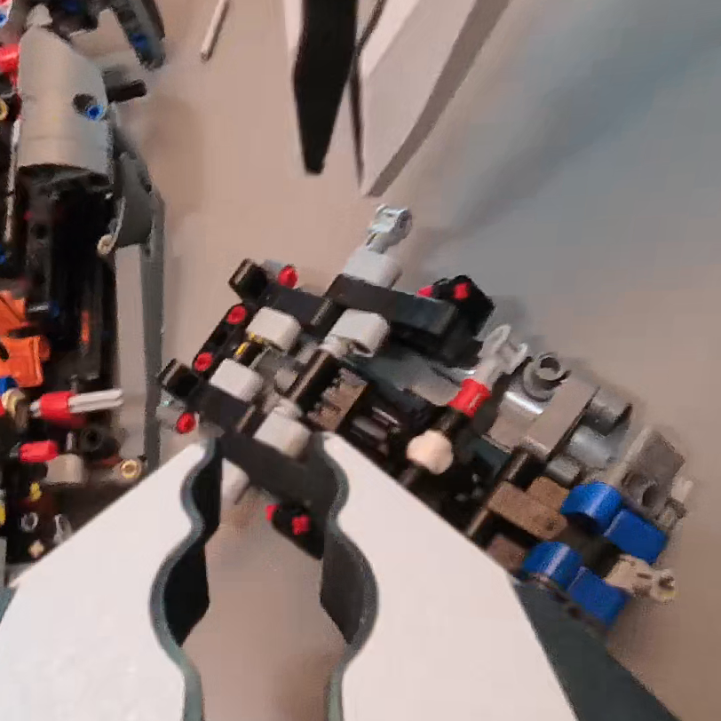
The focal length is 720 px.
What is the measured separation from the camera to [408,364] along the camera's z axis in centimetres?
18.3

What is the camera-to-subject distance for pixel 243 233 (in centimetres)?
23.6

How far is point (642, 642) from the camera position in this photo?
0.549 ft

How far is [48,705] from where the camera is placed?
67mm

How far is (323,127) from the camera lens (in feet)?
0.592
